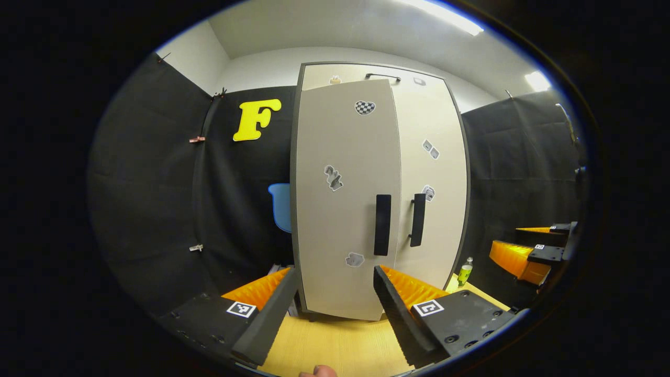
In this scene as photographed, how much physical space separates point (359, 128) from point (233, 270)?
112.8cm

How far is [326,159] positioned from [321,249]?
258 mm

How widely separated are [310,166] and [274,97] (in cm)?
88.3

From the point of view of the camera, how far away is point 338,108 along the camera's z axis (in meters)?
0.371

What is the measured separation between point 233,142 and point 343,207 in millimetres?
896

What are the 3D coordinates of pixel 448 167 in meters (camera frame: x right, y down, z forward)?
(0.318, -0.073, 0.386)

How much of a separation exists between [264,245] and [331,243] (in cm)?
70.2

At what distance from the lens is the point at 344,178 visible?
38.1 cm

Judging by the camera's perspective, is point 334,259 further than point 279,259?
No

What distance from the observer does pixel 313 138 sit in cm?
40.4

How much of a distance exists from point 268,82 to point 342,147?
1.057m

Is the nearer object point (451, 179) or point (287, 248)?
point (451, 179)

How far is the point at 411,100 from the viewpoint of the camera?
15.74 inches

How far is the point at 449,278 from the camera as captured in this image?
0.387m

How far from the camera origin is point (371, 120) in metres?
0.344

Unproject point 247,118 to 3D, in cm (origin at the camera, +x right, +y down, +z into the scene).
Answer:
(-56.0, -53.0, 88.2)

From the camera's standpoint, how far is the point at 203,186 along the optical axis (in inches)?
30.79

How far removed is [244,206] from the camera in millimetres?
887

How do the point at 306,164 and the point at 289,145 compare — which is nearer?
the point at 306,164

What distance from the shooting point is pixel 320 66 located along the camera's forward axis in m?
0.420

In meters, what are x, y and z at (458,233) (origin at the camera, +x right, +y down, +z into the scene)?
(0.366, 0.142, 0.382)
